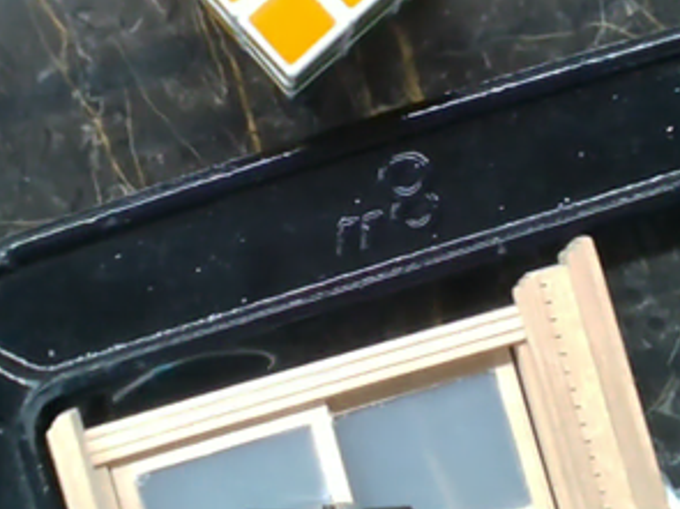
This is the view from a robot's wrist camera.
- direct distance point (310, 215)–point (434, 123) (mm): 40
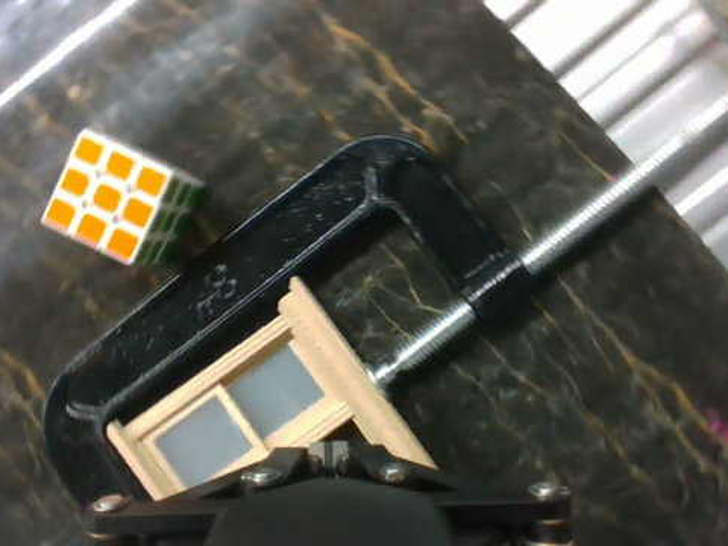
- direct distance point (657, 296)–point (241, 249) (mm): 236
